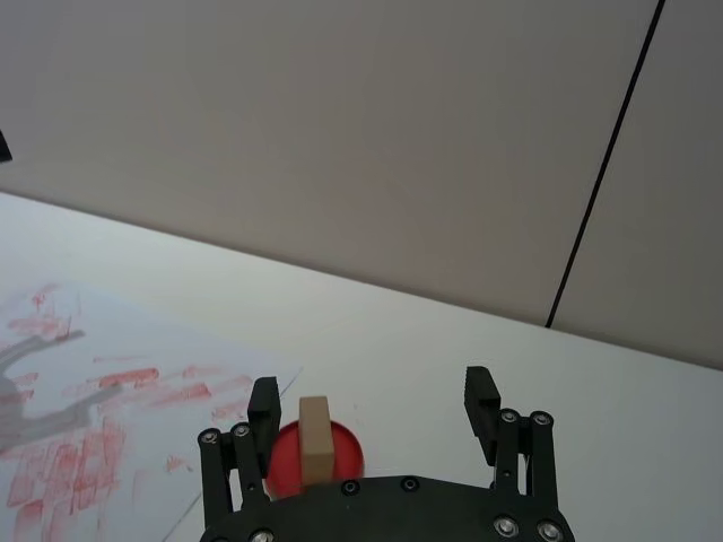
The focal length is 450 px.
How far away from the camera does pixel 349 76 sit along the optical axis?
1.245 ft

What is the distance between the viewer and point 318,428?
10.66 inches

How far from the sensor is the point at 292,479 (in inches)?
11.37

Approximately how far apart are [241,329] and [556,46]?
344mm

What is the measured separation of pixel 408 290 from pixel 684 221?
0.248 metres

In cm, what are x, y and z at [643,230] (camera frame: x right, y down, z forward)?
(23.0, -3.3, 35.9)

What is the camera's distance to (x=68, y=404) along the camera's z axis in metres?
0.328

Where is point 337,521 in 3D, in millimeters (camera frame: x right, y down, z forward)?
(-5, 58, 102)

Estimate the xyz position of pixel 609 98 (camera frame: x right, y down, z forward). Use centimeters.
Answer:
(18.1, -12.5, 32.0)

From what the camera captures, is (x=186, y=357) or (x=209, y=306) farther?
(x=209, y=306)

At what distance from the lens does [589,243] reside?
0.381m

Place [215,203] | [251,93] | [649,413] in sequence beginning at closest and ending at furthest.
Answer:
[649,413]
[251,93]
[215,203]

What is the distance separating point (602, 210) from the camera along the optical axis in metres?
0.362

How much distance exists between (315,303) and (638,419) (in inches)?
11.69

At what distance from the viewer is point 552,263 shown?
403mm

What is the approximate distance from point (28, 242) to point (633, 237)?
0.624m

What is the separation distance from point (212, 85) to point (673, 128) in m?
0.392

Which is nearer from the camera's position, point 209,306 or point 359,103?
point 359,103

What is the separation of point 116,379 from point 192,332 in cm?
7.4

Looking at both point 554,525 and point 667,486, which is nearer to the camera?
point 554,525

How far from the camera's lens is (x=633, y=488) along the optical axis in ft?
1.000

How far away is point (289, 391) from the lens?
0.359 meters

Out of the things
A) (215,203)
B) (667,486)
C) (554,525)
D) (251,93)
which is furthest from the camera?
(215,203)
